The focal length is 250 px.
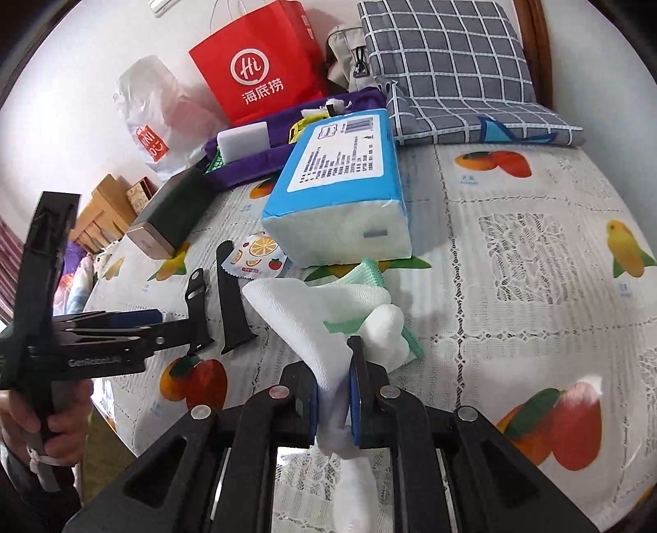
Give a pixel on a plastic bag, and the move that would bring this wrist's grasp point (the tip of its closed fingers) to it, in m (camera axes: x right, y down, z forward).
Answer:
(152, 123), offset (-0.397, -0.376, 0.237)

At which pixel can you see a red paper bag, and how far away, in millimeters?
(255, 70), 354 millimeters

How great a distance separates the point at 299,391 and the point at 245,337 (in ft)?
0.34

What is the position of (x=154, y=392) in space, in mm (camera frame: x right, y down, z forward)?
(-163, 103, 169)

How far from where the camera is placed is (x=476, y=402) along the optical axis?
0.342 feet

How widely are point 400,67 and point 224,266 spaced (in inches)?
14.54

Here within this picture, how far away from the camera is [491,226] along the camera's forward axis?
161 mm

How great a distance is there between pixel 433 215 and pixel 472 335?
3.98 inches

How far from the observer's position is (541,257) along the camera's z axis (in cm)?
13.3

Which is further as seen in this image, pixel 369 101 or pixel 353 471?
pixel 369 101

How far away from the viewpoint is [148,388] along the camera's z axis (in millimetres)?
173

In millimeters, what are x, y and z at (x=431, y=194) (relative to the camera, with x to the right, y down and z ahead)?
(84, -73, 199)

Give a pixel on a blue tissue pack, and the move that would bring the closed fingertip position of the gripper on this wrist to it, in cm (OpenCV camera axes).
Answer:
[341,176], offset (0.4, -10.0, 2.1)

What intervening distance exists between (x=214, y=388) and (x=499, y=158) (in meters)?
0.34

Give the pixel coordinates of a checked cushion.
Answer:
[448, 70]

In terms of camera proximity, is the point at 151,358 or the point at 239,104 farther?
the point at 239,104

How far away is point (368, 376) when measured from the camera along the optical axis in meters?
0.09

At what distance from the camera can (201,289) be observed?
0.22 m

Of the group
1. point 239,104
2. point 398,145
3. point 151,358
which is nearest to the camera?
point 151,358

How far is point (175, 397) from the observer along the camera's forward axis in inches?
6.32

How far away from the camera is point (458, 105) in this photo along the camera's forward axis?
26.5cm
